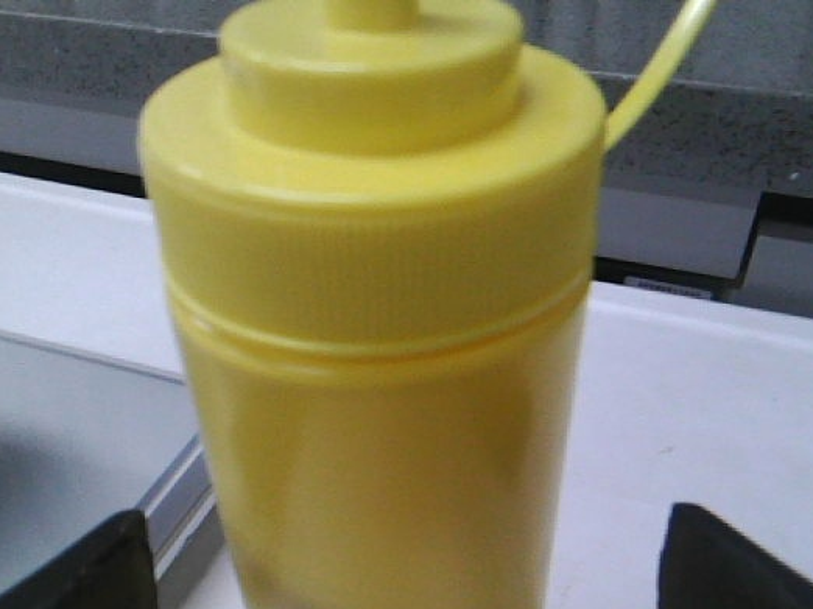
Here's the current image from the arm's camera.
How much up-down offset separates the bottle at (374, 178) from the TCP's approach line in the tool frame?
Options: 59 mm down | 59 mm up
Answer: 59 mm up
